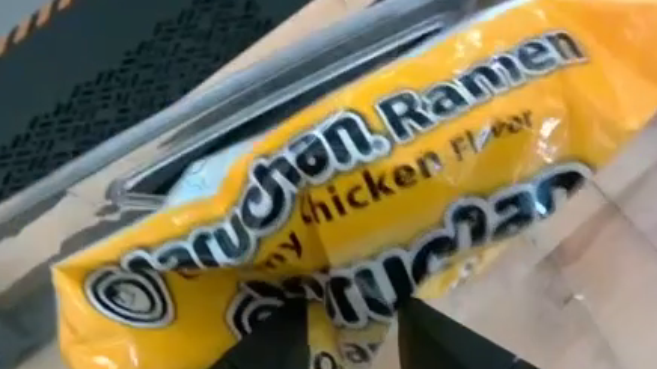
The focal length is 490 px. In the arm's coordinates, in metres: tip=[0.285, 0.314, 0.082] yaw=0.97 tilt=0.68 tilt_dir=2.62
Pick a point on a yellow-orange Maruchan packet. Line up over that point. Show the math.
Yellow-orange Maruchan packet: at (443, 151)
Going straight down, the gripper lands at: (350, 322)
Gap right in the picture ≈ 0.016 m
Gap up in the picture ≈ 0.023 m
Picture right, in the arm's axes = (cos(yaw), sin(yaw)) = (cos(0.97), sin(0.97)) = (0.565, 0.825)
Picture up, in the arm's axes = (-sin(yaw), cos(yaw)) = (-0.825, 0.565)
Move = gap right × picture right + gap up × picture up = 0.016 × (0.565, 0.825) + 0.023 × (-0.825, 0.565) = (-0.010, 0.026) m
Target = tip + move = (0.285, 0.314) + (-0.010, 0.026) = (0.275, 0.340) m
Distance to move = √((-0.010)² + 0.026²) = 0.028 m
Lined up to begin with (within 0.02 m)? 0.028 ≥ 0.02, so no
